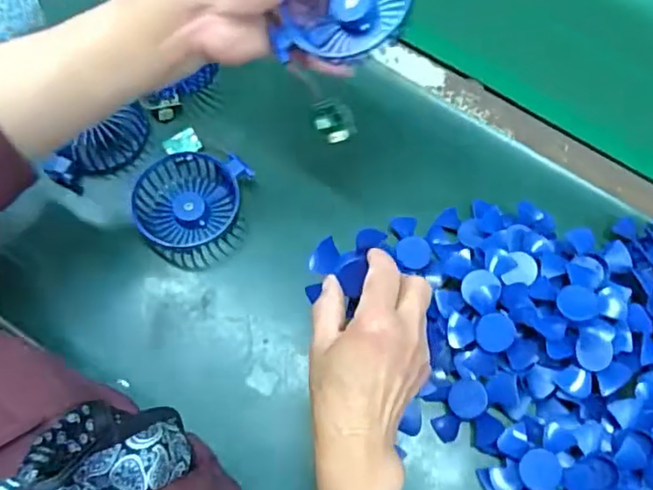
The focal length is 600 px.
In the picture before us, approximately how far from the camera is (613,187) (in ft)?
1.829

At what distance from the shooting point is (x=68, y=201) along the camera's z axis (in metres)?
0.542

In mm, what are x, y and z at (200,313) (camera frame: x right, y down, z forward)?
(-106, 59, 513)

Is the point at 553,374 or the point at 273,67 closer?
the point at 553,374

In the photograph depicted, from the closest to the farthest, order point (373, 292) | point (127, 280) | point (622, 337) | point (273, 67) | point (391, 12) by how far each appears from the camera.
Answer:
point (373, 292), point (391, 12), point (622, 337), point (127, 280), point (273, 67)

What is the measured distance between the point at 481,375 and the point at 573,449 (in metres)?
0.089

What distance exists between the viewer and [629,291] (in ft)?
1.548

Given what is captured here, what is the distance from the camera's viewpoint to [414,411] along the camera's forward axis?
0.483 m

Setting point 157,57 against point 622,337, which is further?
point 622,337

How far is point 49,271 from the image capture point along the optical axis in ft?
1.741

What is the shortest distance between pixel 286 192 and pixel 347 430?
26.5 centimetres

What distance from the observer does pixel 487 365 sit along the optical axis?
0.478 meters

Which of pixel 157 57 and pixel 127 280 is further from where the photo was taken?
pixel 127 280

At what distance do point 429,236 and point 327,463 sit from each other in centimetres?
24.9

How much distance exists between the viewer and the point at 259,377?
19.48 inches

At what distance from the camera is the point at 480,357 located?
1.577 feet

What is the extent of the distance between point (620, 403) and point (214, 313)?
0.337 meters

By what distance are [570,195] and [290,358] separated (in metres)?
0.288

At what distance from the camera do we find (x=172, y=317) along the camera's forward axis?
1.682 feet

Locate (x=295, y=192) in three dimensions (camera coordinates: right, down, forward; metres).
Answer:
(-0.027, -0.047, 0.557)

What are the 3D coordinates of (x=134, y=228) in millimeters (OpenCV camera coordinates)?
(-165, -13, 531)

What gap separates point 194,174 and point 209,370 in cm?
17.4

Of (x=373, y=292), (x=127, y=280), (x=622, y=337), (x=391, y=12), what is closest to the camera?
(x=373, y=292)
